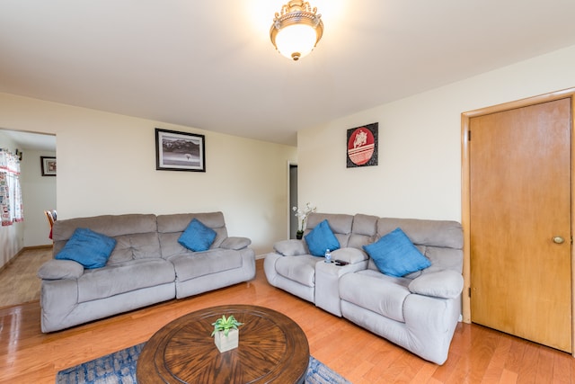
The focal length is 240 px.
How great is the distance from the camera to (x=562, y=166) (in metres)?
1.93

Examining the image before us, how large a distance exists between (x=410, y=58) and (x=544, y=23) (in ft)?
2.64

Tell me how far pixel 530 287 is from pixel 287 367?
2246 mm

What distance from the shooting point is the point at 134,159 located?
3.54m

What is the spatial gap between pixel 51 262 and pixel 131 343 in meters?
1.18

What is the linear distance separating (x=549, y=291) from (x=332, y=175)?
8.19 ft

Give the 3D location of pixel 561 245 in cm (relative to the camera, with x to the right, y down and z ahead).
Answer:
(219, 42, 195)

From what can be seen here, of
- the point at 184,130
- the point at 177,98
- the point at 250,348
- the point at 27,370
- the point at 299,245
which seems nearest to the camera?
the point at 250,348

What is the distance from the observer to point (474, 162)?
239 cm

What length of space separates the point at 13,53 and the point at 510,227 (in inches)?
172

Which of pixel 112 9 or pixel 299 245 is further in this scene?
pixel 299 245

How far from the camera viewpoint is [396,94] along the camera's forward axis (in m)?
2.80

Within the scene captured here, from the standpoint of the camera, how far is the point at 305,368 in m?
1.21

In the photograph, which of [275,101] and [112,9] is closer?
[112,9]

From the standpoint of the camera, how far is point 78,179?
3121 millimetres

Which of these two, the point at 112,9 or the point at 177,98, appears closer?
the point at 112,9

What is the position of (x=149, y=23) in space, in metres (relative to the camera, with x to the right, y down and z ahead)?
(-0.90, -1.10, 1.60)

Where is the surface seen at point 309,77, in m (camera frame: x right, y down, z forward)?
(0.21, -1.10, 2.37)

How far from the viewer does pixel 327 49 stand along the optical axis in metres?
1.91

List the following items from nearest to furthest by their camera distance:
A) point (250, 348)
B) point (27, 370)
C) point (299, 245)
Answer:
1. point (250, 348)
2. point (27, 370)
3. point (299, 245)

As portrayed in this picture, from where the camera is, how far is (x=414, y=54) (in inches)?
77.9

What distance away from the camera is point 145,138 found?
3.62 m

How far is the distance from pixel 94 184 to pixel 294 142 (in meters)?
3.43
